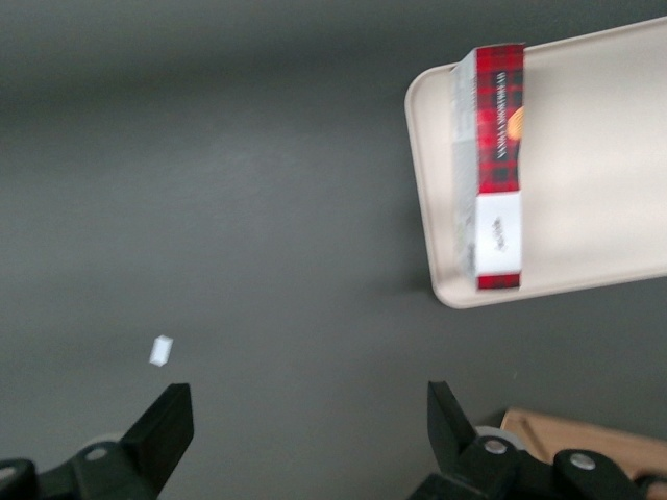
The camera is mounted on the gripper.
**Question:** Does this frame include the slim dark-red plaid cookie box?
**Answer:** yes

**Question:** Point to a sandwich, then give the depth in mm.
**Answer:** I'd need a view that shows the sandwich, and this one doesn't.

